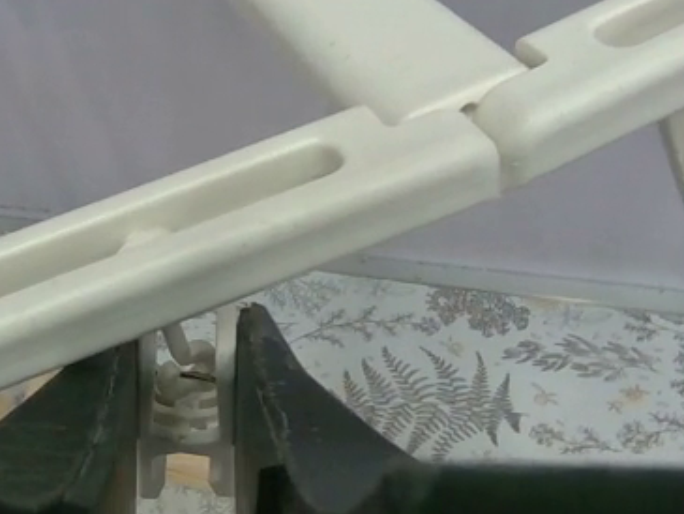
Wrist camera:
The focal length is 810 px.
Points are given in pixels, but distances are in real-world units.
How far is pixel (70, 280) away from pixel (480, 332)? Round it.
It comes to 60 cm.
Please give distance of pixel (85, 246) from pixel (338, 36). Round it.
I get 6 cm.
I want to know how far pixel (568, 432) is from the camera. Round it.
Roughly 63 cm from the viewpoint.
What's the depth of pixel (347, 216) in this frame? Round it.
I'd say 11 cm.
How far is it from pixel (347, 216) over to pixel (55, 124)? Round it.
About 64 cm.
distance from camera to pixel (85, 246)? Round it.
Its depth is about 11 cm.
Is pixel (70, 280) located more distant from the camera compared to pixel (480, 332)? Return a boolean.
False
